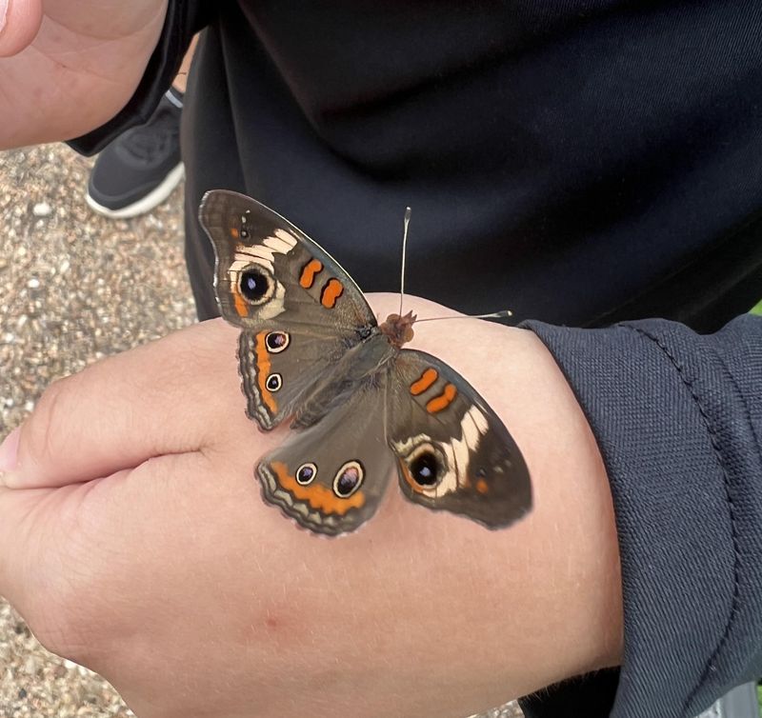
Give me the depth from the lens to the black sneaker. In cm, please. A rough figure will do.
104

